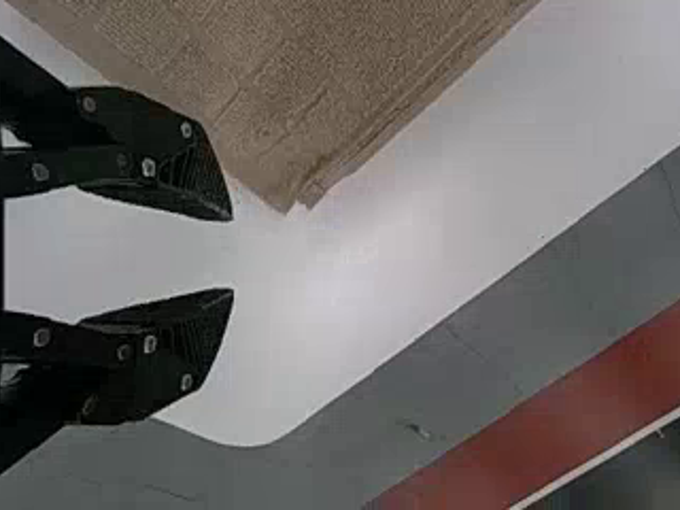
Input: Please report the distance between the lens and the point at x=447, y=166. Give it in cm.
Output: about 27.2 cm
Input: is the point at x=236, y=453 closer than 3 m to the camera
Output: yes
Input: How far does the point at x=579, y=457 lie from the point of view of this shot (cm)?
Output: about 230.0 cm
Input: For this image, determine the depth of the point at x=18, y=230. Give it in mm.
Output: about 261 mm
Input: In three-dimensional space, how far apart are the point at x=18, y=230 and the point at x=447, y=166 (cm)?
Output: about 23.7 cm
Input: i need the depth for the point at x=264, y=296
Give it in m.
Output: about 0.310 m
